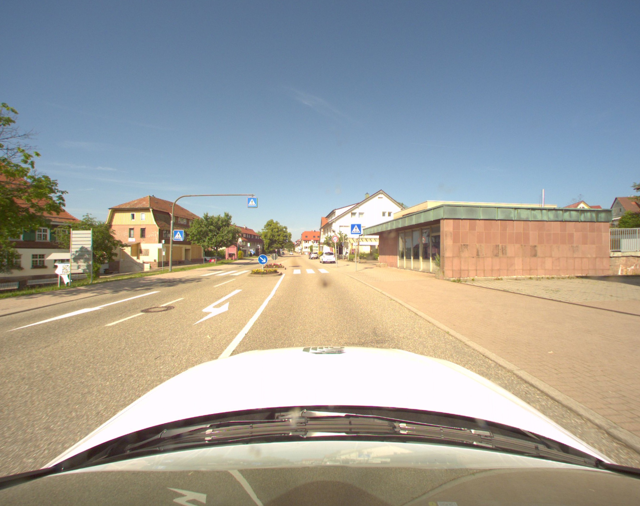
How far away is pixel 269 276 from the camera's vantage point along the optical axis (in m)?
15.6

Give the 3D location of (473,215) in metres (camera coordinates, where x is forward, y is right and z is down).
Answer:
(12.01, 7.24, -1.77)

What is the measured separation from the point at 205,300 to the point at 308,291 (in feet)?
11.5

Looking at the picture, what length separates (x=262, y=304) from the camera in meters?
7.42

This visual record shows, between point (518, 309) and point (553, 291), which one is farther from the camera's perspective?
point (553, 291)

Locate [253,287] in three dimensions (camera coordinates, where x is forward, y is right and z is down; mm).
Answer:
(11131, -2875, 1462)

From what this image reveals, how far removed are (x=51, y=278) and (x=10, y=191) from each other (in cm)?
3932

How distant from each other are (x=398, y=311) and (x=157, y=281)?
13426 mm

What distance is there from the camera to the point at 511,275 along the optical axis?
40.5 ft

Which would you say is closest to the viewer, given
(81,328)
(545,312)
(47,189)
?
(81,328)

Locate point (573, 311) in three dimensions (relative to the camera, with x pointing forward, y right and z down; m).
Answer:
(5.82, 5.76, 1.30)

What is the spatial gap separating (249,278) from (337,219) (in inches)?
1325

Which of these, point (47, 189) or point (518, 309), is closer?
point (518, 309)

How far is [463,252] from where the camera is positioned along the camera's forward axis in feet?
39.6

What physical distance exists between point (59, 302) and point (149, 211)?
151 ft

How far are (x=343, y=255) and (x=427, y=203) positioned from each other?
19.1 metres

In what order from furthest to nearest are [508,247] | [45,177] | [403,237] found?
[403,237] > [508,247] > [45,177]

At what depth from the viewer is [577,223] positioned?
12815mm

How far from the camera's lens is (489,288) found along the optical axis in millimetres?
9274

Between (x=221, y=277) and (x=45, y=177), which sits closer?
(x=45, y=177)

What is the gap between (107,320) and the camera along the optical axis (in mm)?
5899

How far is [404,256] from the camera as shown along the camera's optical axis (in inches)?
732

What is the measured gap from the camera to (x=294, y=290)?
1007 cm
